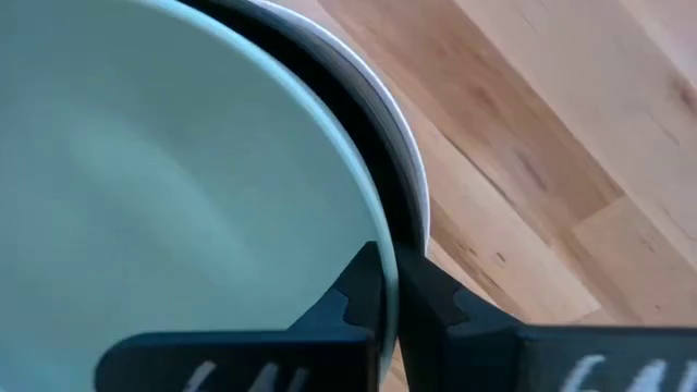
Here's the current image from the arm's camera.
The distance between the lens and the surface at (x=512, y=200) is 0.187 m.
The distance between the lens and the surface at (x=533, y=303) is 0.206 m.
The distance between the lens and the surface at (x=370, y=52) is 0.177 m.
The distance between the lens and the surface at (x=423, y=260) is 0.091 m.
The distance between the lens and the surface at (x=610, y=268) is 0.186 m.
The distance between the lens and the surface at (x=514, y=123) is 0.173 m.
